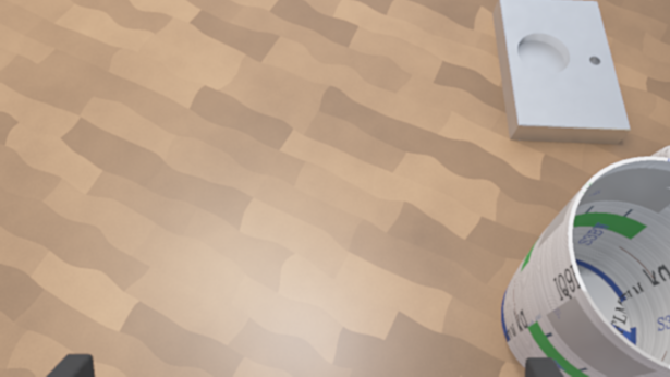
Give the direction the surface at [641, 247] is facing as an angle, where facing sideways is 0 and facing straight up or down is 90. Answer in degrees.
5°.

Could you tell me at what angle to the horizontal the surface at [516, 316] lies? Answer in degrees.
84°.

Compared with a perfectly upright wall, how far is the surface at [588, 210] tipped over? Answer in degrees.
3°.

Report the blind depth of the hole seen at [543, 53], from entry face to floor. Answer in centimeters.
0.7 centimetres.

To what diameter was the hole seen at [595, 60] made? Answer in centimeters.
0.7 centimetres.

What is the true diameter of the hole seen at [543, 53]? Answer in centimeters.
3.1 centimetres.

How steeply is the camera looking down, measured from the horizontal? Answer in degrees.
64°.

